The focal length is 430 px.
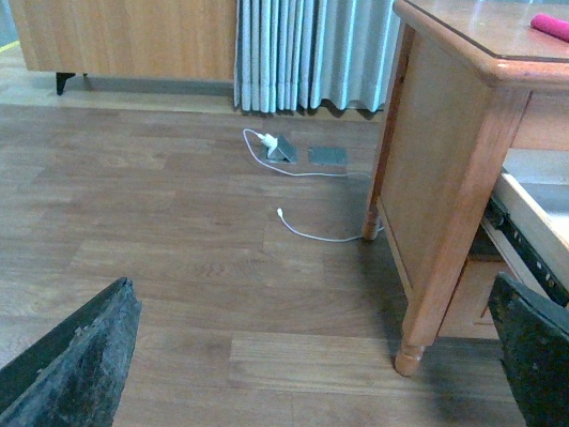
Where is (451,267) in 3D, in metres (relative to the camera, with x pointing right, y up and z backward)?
(0.214, -0.069, -0.556)

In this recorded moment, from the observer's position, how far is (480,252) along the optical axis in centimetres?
54.8

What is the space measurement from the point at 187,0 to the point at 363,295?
1.231 meters

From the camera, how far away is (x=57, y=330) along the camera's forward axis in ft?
0.248

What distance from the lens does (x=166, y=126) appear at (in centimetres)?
151.1

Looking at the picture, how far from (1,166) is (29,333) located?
695mm

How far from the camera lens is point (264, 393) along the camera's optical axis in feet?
2.211

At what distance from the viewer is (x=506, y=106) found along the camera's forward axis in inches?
16.84

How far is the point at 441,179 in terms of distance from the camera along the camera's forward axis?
55.4 centimetres

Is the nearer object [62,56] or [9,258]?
[9,258]

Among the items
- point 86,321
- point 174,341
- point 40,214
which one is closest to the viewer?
point 86,321

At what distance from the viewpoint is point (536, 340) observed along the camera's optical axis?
0.084 metres

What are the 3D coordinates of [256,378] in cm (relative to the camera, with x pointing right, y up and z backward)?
(-4.7, -26.9, -69.7)

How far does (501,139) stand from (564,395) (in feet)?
1.393

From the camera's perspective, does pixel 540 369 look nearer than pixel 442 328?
Yes

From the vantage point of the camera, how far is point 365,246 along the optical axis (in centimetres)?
100.8

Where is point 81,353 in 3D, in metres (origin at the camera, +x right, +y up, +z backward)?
(-0.035, -0.024, -0.072)

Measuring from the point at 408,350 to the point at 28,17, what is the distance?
1.724 m

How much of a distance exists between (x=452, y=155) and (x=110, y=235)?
77.5 centimetres

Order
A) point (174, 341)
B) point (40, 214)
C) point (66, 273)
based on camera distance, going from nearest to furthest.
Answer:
1. point (174, 341)
2. point (66, 273)
3. point (40, 214)

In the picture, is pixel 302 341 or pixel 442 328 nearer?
pixel 442 328

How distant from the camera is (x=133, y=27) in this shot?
61.37 inches
